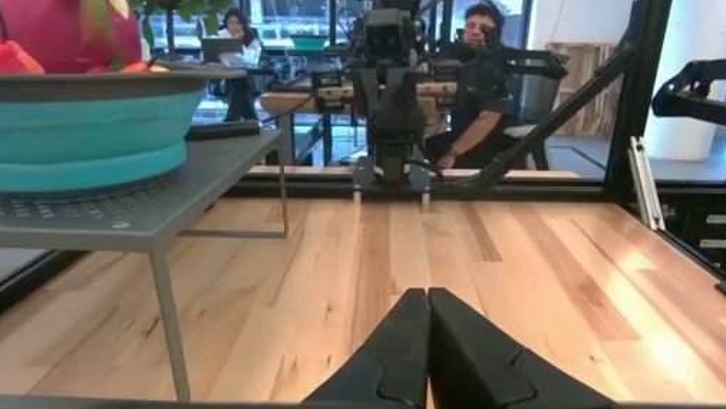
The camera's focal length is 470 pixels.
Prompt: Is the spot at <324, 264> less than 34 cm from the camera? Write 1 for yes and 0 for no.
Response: 0

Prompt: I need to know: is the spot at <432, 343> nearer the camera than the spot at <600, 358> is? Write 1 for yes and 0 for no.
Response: 1

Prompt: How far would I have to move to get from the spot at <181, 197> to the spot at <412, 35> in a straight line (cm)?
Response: 35.2 cm.

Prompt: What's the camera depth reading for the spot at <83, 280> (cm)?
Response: 49.9 cm.

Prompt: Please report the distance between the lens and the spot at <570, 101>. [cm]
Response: 67.6 cm.

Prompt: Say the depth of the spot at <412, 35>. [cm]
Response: 55.6 cm.

